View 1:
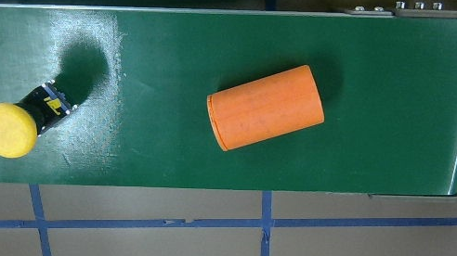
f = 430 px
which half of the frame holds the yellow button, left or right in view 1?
left
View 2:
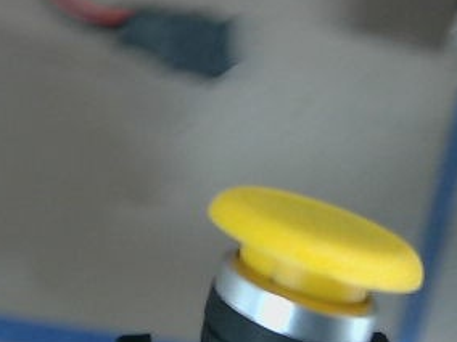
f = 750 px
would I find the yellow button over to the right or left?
right
